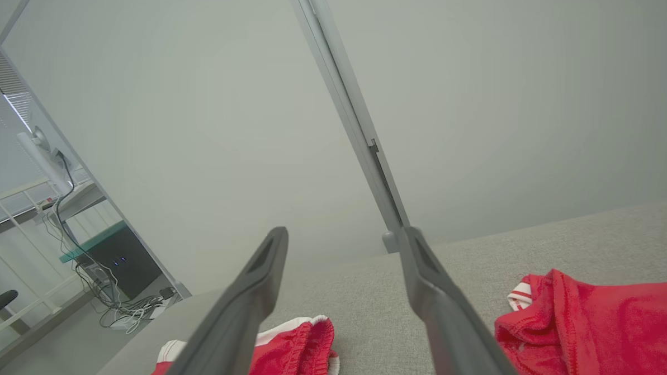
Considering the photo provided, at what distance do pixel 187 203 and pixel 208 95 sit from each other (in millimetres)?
403

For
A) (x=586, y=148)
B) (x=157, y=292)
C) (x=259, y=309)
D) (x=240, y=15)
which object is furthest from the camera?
(x=157, y=292)

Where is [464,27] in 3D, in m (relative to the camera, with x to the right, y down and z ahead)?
(0.255, -0.310, 0.546)

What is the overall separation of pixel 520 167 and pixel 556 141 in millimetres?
83

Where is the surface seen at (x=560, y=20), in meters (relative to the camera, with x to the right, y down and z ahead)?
(0.411, -0.302, 0.494)

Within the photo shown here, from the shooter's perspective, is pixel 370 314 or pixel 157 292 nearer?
pixel 370 314

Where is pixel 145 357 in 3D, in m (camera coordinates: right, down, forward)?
(-0.338, 0.304, 0.466)

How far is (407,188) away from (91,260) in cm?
196.3

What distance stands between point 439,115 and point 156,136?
83.6 centimetres

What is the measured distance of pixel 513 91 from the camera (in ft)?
1.836

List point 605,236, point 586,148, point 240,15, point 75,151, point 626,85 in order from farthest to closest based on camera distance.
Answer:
point 75,151
point 240,15
point 586,148
point 626,85
point 605,236

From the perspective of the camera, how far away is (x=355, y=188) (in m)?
0.758

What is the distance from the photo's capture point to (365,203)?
76.8 centimetres

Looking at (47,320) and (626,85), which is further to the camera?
(47,320)

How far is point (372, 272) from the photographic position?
0.428m

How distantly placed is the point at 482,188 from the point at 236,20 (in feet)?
2.310

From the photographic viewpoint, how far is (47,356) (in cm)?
177.1

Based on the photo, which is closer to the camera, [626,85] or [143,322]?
[626,85]

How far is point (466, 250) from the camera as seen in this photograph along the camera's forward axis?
0.389m

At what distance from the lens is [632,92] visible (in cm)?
49.6

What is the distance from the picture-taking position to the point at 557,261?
0.294m

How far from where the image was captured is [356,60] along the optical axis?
0.631 meters

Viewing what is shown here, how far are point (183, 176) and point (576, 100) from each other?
106.0cm
